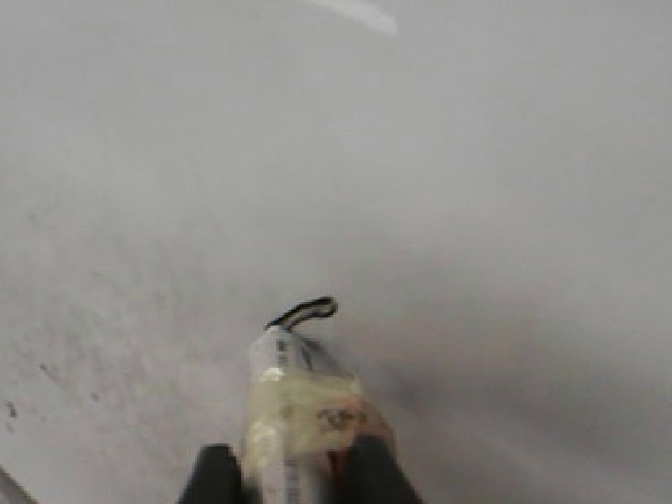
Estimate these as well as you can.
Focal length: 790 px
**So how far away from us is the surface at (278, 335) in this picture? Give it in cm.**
The depth is 14.6 cm.

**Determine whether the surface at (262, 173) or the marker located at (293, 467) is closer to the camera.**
Going with the marker located at (293, 467).

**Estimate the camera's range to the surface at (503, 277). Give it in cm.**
17.4 cm, roughly.

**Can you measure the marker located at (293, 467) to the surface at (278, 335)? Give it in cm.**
About 4.7 cm, straight-line.

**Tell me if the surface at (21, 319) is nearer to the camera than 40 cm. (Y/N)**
Y

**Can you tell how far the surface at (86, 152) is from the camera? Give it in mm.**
233 mm, roughly.

